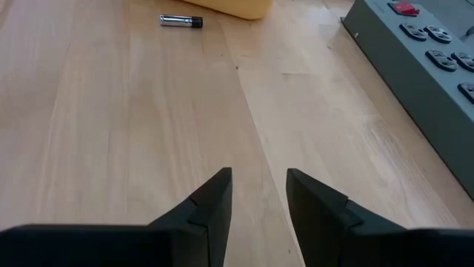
- If a line-scan sensor read this frame column by column starting from the left edge, which would it capture first, the battery seen at (168, 19) or the grey power strip?
- The battery
- If a tool must reach the battery seen at (168, 19) from the side facing the grey power strip, is that left or right, from the camera's view?
- Right
